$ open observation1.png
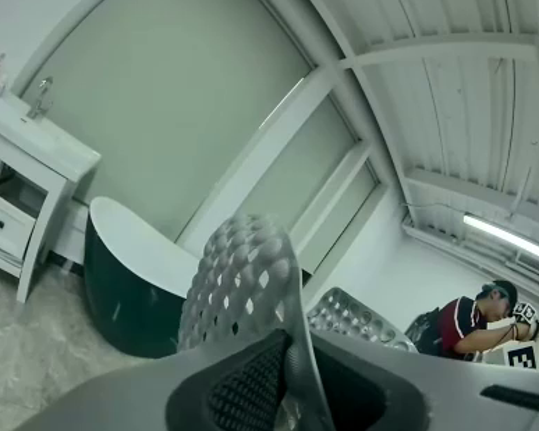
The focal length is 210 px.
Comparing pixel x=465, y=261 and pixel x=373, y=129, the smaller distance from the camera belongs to pixel x=373, y=129.
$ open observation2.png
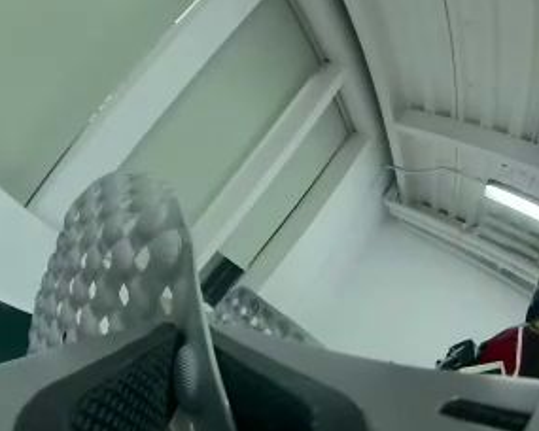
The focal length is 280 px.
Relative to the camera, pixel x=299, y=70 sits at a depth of one hundred ninety-eight centimetres.
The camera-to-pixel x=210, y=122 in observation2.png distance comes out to one hundred sixty-three centimetres.
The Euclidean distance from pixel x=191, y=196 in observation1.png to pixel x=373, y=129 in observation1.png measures two hundred seven centimetres.
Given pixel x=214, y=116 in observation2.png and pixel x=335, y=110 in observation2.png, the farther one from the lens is pixel x=335, y=110 in observation2.png.
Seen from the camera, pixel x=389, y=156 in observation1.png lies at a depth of two hundred forty-eight centimetres.
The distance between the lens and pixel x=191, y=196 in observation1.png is one hundred sixty-two centimetres.
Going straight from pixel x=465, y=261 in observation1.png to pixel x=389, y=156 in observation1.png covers two hundred twenty-seven centimetres.
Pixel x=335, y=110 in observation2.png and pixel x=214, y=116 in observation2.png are one hundred thirty-one centimetres apart.
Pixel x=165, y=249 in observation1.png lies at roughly one hundred forty centimetres from the camera.
